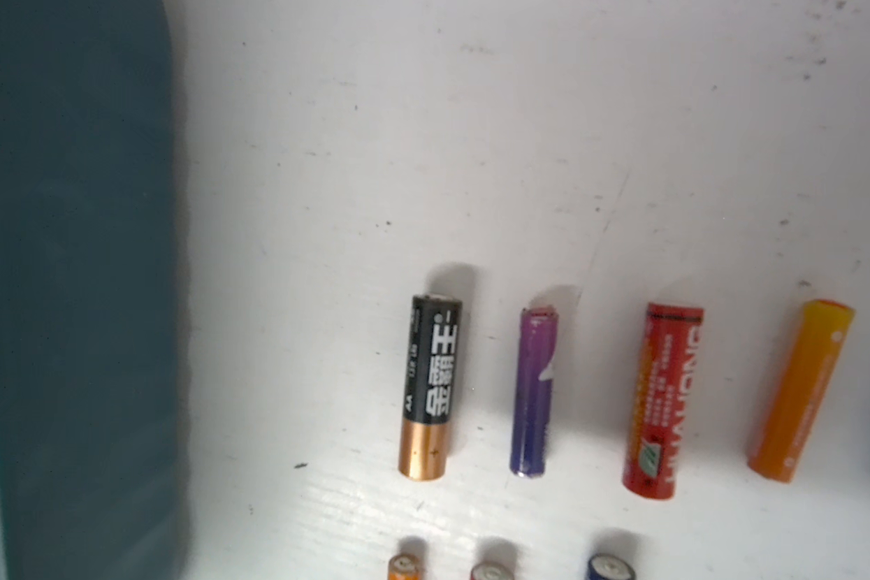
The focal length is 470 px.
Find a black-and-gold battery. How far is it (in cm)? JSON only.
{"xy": [434, 326], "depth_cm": 12.2}
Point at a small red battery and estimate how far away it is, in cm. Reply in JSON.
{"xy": [671, 338], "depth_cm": 11.3}
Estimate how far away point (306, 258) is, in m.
0.138
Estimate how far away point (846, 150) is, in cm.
11.1
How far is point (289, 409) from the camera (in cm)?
14.7
